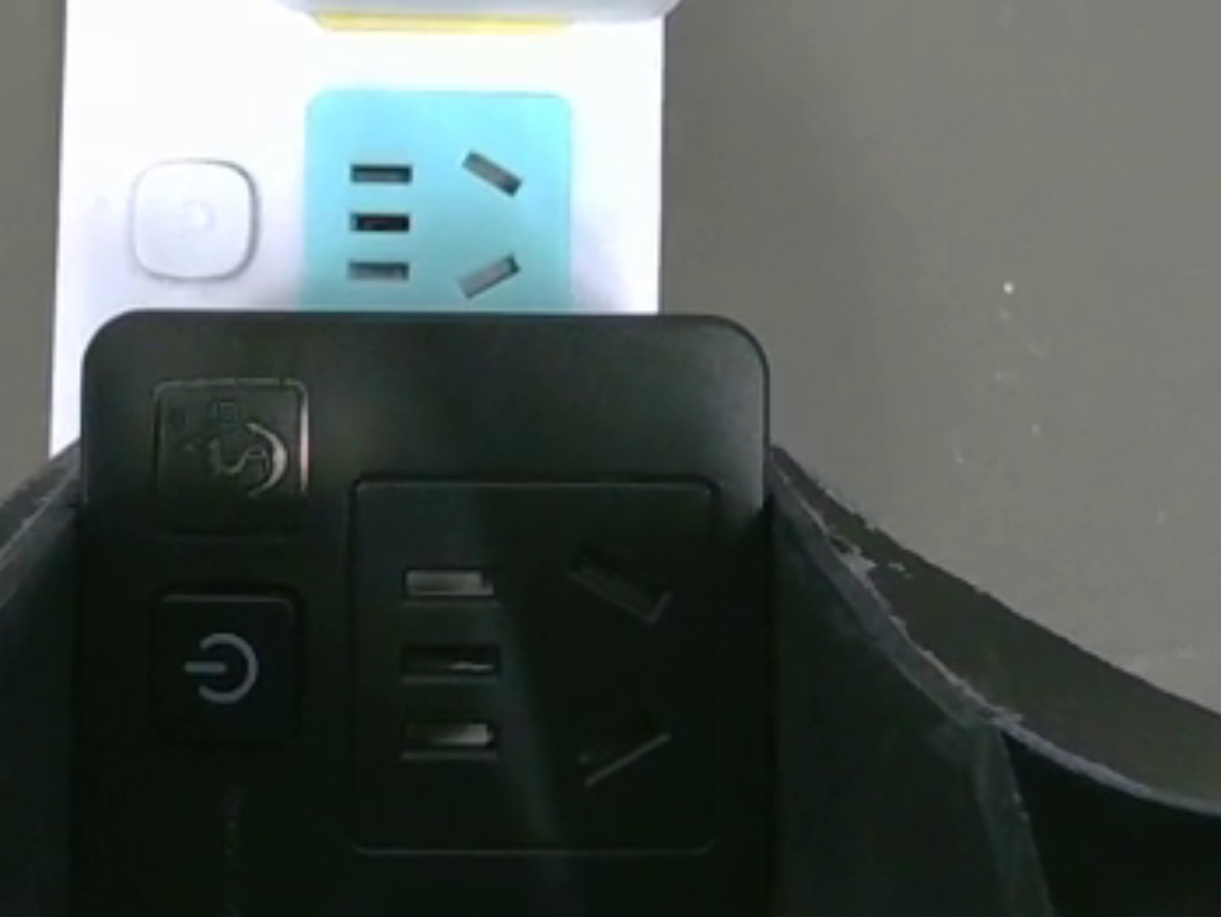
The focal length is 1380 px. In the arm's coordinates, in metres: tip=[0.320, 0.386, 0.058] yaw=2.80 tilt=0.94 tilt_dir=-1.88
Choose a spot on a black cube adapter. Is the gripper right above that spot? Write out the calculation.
Black cube adapter: at (421, 617)
Spot straight below the gripper: (437, 463)
Gap right in the image ≈ 0.001 m
Gap up in the image ≈ -0.011 m
Image right, in the arm's axes = (cos(yaw), sin(yaw)) = (cos(2.80), sin(2.80)) = (-0.942, 0.335)
Image up, in the arm's axes = (-sin(yaw), cos(yaw)) = (-0.335, -0.942)
Move = gap right · image right + gap up · image up = 0.001 · (-0.942, 0.335) + (-0.011) · (-0.335, -0.942) = (0.003, 0.011) m
Target = tip + move = (0.320, 0.386) + (0.003, 0.011) = (0.323, 0.397) m
Length of the move = √(0.003² + 0.011²) = 0.011 m
Lined up (within 0.02 m)? 0.011 < 0.02, so yes
